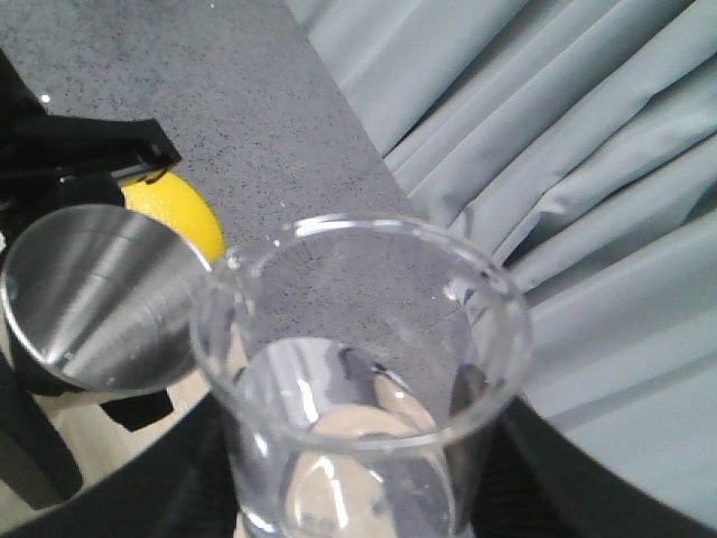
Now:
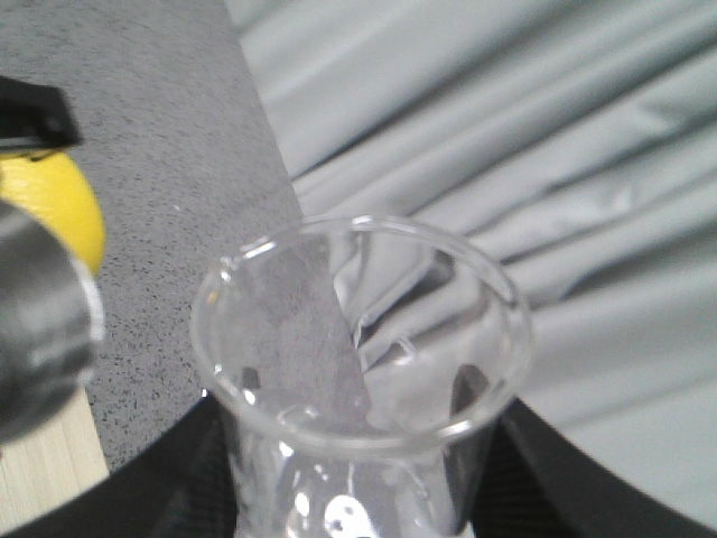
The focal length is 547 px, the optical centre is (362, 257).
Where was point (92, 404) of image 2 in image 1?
hidden
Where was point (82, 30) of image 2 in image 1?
[170, 67]
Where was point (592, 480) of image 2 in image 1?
on the gripper
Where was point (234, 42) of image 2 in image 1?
[303, 39]
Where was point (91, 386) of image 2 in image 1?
hidden
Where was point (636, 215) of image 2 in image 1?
out of view
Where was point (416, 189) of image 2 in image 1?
[506, 134]
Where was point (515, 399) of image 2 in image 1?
on the gripper
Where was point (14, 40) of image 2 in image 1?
[117, 90]
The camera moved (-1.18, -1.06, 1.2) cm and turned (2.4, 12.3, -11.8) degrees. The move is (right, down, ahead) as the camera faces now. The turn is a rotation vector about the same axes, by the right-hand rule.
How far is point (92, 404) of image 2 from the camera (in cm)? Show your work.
Same point in image 1: hidden, so can't triangulate
Estimated depth ≈ 30.6 cm
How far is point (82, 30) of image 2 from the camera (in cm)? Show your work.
Same point in image 1: (170, 67)
Lens distortion: small
Without the rotation = (170, 67) rotated by (-2.4, -12.3, 11.8) degrees = (77, 25)
Parallax in x = 77 - 82 = -5 px, too small to triangulate
Estimated depth ≈ 42.7 cm
